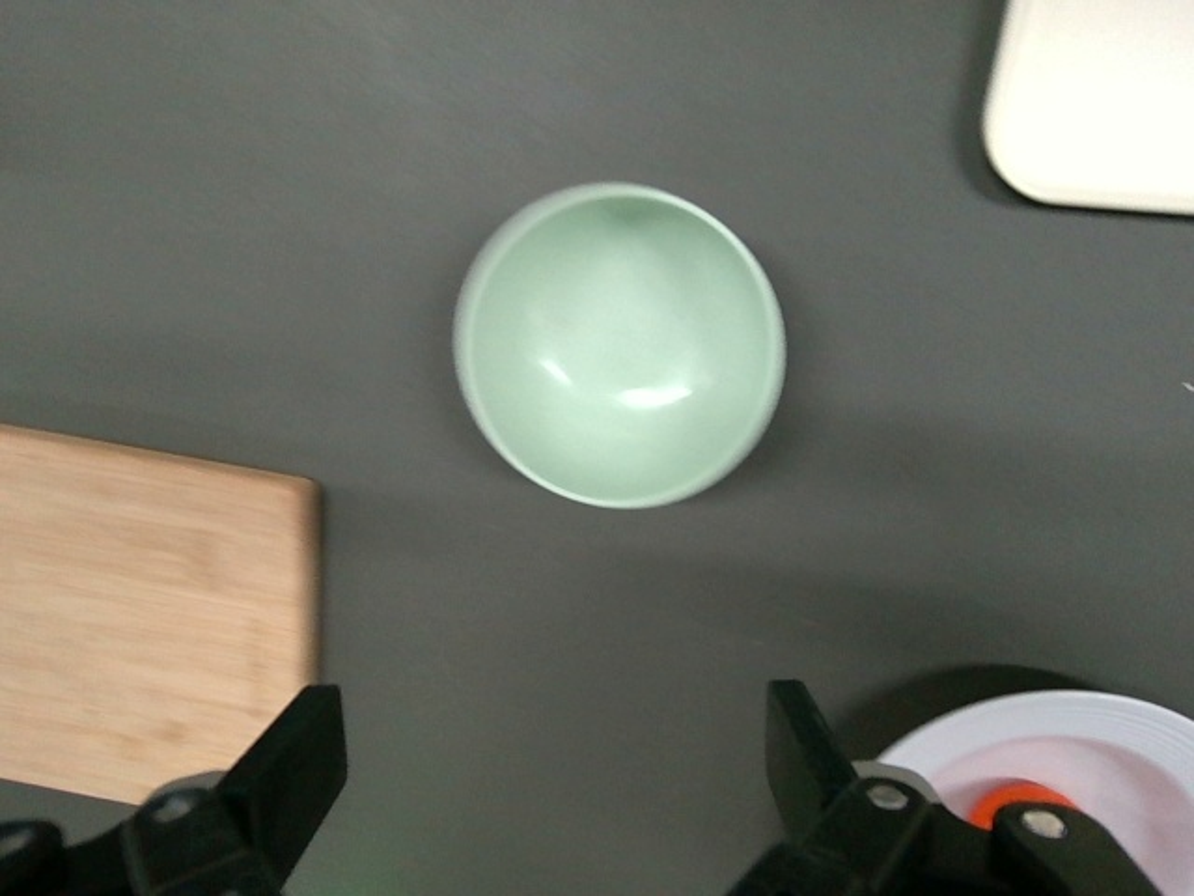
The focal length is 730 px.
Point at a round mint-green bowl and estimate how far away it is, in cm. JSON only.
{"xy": [620, 335], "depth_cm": 35.0}
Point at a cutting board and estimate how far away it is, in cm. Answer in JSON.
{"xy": [159, 570], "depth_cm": 40.5}
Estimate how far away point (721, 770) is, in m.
0.421
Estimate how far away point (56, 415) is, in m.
0.400
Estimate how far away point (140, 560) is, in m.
0.404
